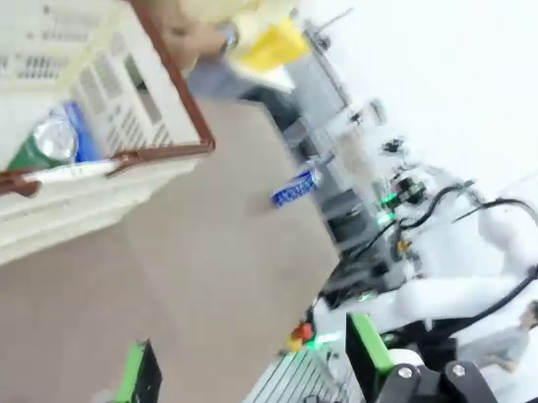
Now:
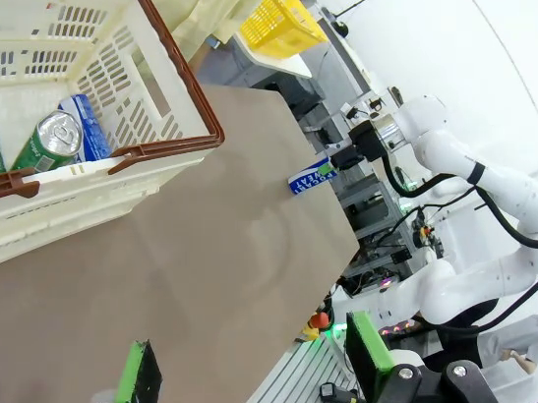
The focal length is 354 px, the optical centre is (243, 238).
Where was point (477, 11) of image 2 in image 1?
[458, 26]
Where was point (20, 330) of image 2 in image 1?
[9, 337]
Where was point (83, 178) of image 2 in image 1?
[81, 180]
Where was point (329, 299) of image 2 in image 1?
[312, 311]
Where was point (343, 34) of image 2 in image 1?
[325, 48]
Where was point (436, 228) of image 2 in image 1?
[413, 242]
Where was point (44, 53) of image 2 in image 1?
[38, 58]
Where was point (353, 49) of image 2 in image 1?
[334, 63]
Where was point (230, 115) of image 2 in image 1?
[216, 127]
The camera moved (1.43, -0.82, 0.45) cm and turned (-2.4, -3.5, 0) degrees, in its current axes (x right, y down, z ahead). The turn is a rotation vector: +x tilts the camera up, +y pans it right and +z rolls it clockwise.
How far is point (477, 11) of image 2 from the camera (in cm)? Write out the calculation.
Same point in image 1: (458, 26)
Lens distortion: too large to triangulate
Depth by eye ~ 297.0 cm
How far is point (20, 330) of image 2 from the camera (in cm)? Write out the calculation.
Same point in image 1: (9, 337)
Lens distortion: too large to triangulate
Depth by eye ~ 33.0 cm
